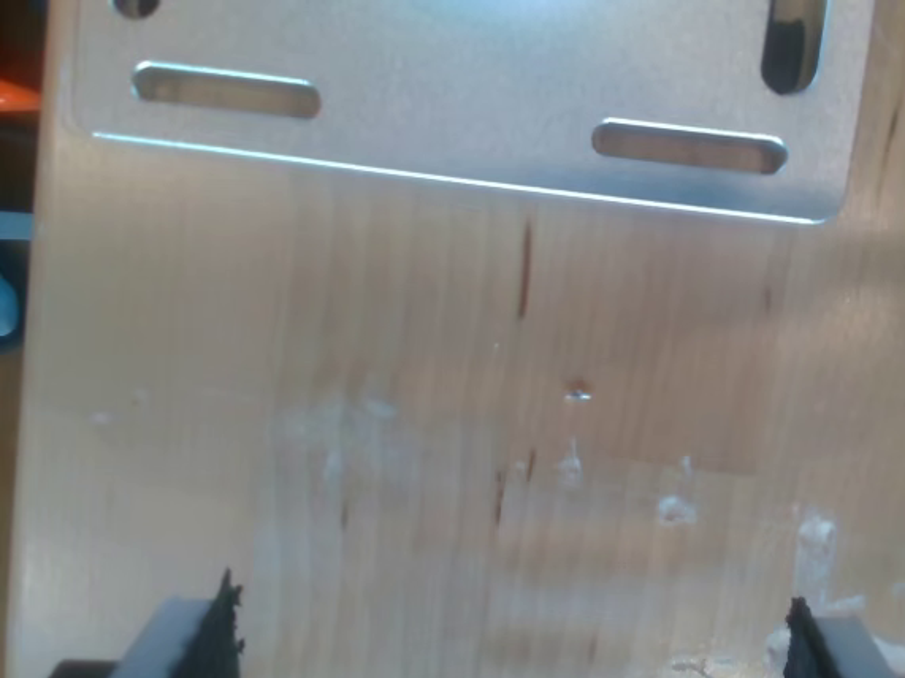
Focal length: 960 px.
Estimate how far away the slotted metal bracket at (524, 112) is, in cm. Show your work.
Physical span ≈ 12.9 cm
Edge pixels: (70, 112), (858, 112)
Span in the image = 858 - 70 = 788 px
Depth = focal length · physical span / span in the image = 960 · 12.9 / 788 = 15.7 cm
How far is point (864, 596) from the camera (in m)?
0.170
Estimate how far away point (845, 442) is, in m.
0.168
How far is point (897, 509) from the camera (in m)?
0.169
